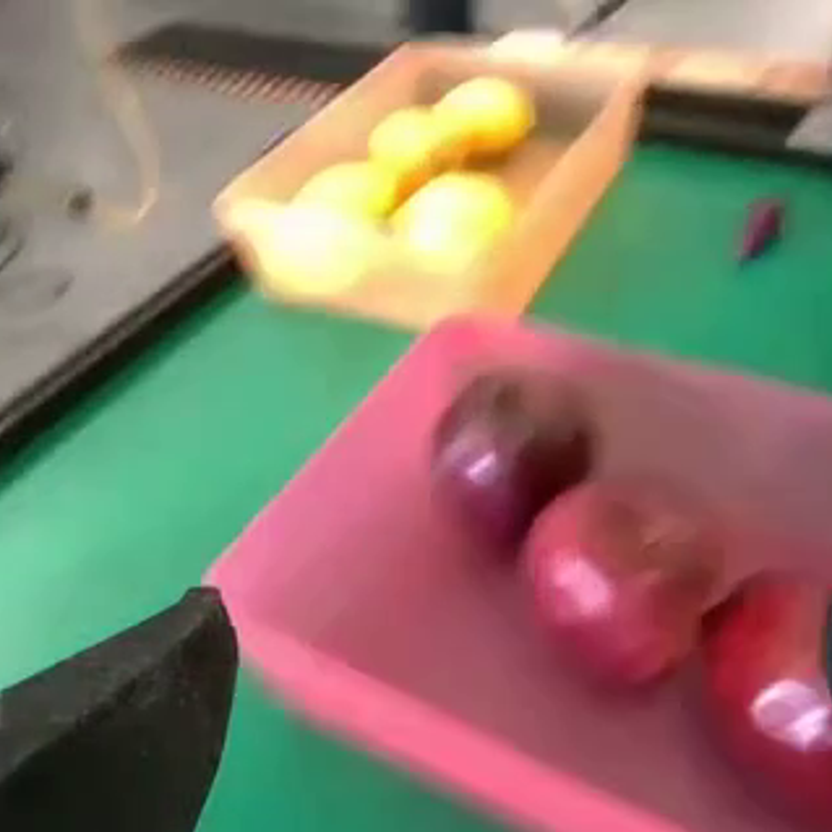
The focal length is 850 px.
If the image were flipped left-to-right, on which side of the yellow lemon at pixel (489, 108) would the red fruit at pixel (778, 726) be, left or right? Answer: left
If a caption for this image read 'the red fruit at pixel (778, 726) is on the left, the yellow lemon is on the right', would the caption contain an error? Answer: yes
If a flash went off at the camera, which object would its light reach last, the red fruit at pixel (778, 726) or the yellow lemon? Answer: the yellow lemon
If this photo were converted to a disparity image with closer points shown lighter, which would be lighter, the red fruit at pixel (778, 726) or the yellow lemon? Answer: the red fruit
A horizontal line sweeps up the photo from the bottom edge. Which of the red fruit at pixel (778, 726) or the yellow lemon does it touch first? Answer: the red fruit
